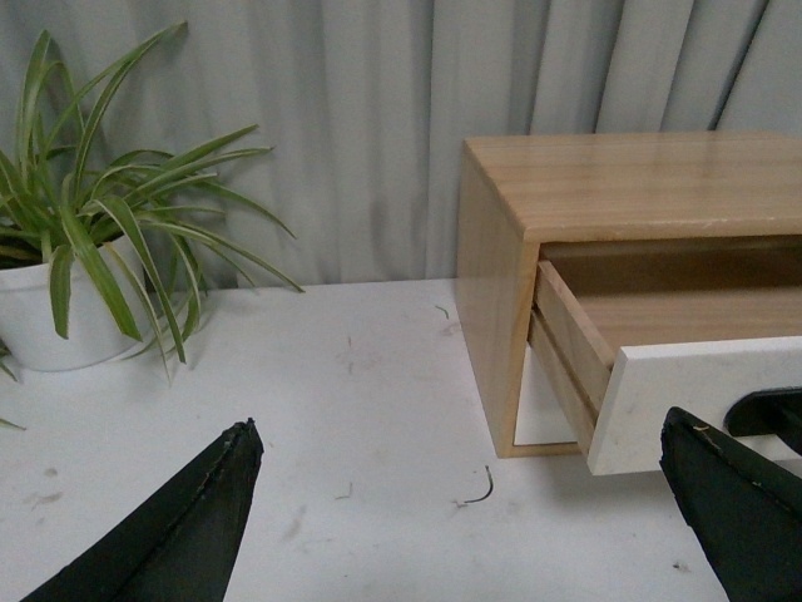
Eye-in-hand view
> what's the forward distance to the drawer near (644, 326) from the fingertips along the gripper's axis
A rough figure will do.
Close to 22 cm.
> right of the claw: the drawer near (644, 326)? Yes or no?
Yes.
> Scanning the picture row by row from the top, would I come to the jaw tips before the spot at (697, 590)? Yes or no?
Yes.
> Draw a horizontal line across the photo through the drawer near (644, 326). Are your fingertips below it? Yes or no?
Yes.
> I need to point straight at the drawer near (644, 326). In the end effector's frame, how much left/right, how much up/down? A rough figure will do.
It's 16 cm to the right and 12 cm down.
